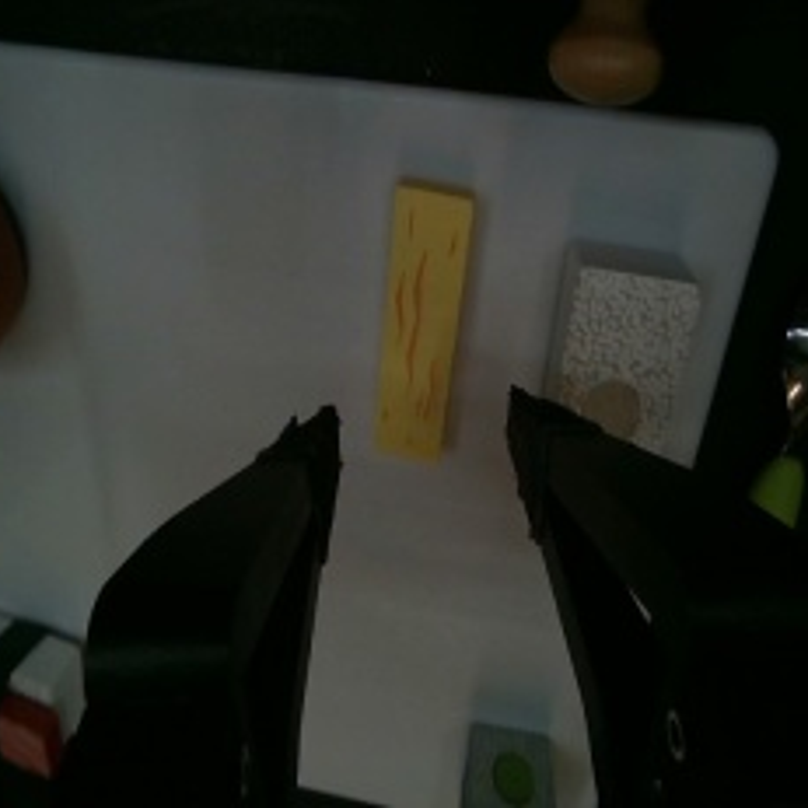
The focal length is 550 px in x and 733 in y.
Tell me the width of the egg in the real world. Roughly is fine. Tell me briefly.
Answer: Probably around 1 inch.
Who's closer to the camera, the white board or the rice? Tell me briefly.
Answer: The rice.
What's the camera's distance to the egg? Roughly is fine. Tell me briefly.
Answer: 8 inches, roughly.
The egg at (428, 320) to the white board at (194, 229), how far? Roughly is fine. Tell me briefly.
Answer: Roughly 4 inches in a straight line.
